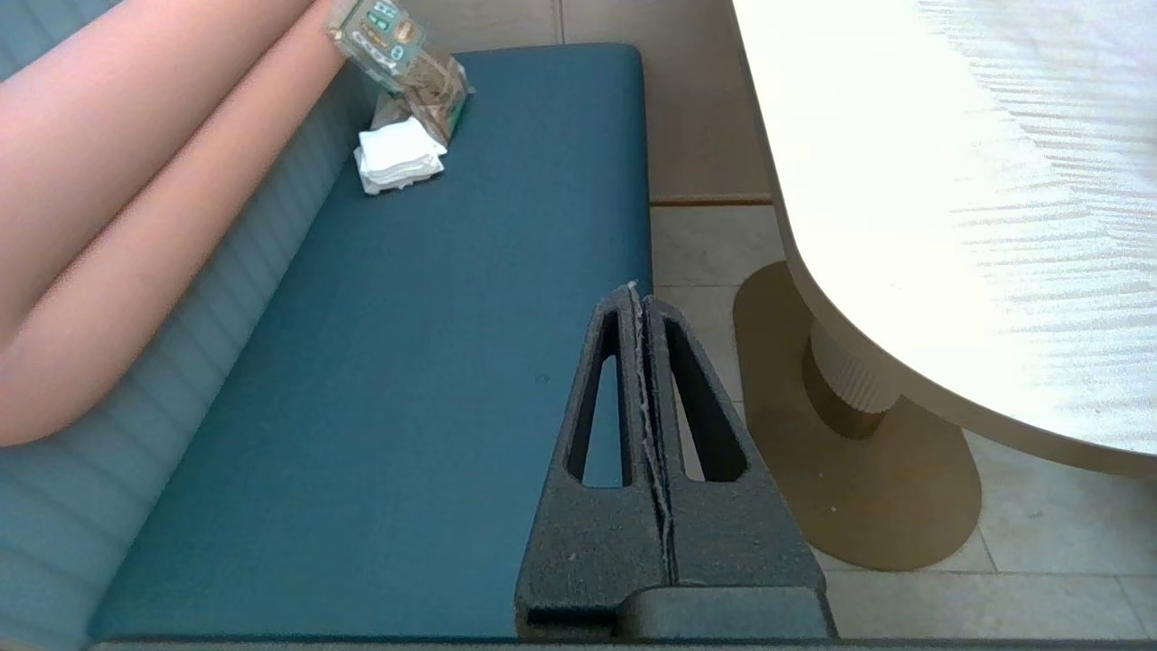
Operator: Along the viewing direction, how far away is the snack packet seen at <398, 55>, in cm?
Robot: 97.4 centimetres.
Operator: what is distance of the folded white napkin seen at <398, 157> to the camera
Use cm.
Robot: 94.7 centimetres.
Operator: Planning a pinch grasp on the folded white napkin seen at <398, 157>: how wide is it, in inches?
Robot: 5.7 inches.
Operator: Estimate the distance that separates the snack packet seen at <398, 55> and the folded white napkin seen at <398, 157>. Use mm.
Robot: 182 millimetres.
